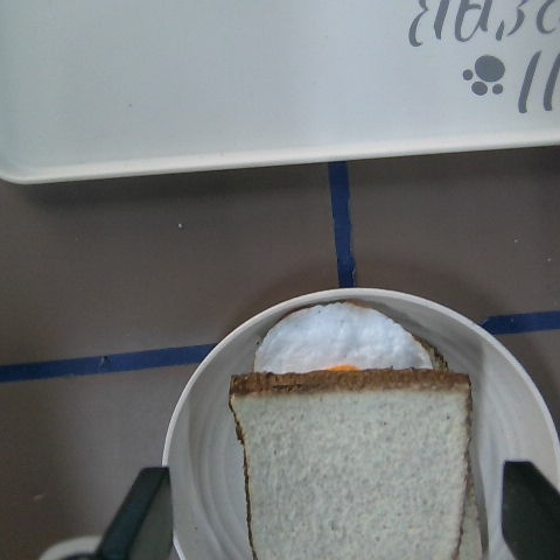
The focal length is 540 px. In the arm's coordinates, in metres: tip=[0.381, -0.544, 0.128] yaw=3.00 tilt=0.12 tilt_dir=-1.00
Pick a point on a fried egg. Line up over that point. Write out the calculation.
Fried egg: at (343, 335)
Where the gripper would land: (334, 404)
Gap right in the picture ≈ 0.005 m
Gap up in the picture ≈ 0.028 m
Picture right, in the arm's axes = (cos(yaw), sin(yaw)) = (cos(3.00), sin(3.00)) = (-0.990, 0.141)
Picture up, in the arm's axes = (-sin(yaw), cos(yaw)) = (-0.141, -0.990)
Move = gap right × picture right + gap up × picture up = 0.005 × (-0.990, 0.141) + 0.028 × (-0.141, -0.990) = (-0.009, -0.027) m
Target = tip + move = (0.381, -0.544) + (-0.009, -0.027) = (0.372, -0.571) m
Length of the move = √((-0.009)² + (-0.027)²) = 0.028 m
Lined up to begin with (within 0.02 m)? 0.028 ≥ 0.02, so no
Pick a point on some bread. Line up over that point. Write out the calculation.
Bread: at (356, 466)
Where the gripper would land: (334, 404)
Gap right in the picture ≈ 0.009 m
Gap up in the picture ≈ -0.031 m
Picture right, in the arm's axes = (cos(yaw), sin(yaw)) = (cos(3.00), sin(3.00)) = (-0.990, 0.141)
Picture up, in the arm's axes = (-sin(yaw), cos(yaw)) = (-0.141, -0.990)
Move = gap right × picture right + gap up × picture up = 0.009 × (-0.990, 0.141) + (-0.031) × (-0.141, -0.990) = (-0.005, 0.032) m
Target = tip + move = (0.381, -0.544) + (-0.005, 0.032) = (0.376, -0.512) m
Length of the move = √((-0.005)² + 0.032²) = 0.032 m
Lined up to begin with (within 0.02 m)? 0.032 ≥ 0.02, so no
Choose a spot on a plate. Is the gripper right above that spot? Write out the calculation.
Plate: at (512, 422)
Where the gripper would land: (334, 404)
Gap right in the picture ≈ 0.087 m
Gap up in the picture ≈ -0.018 m
Picture right, in the arm's axes = (cos(yaw), sin(yaw)) = (cos(3.00), sin(3.00)) = (-0.990, 0.141)
Picture up, in the arm's axes = (-sin(yaw), cos(yaw)) = (-0.141, -0.990)
Move = gap right × picture right + gap up × picture up = 0.087 × (-0.990, 0.141) + (-0.018) × (-0.141, -0.990) = (-0.084, 0.030) m
Target = tip + move = (0.381, -0.544) + (-0.084, 0.030) = (0.297, -0.514) m
Length of the move = √((-0.084)² + 0.030²) = 0.089 m
Lined up (within 0.02 m)? 0.089 ≥ 0.02, so no
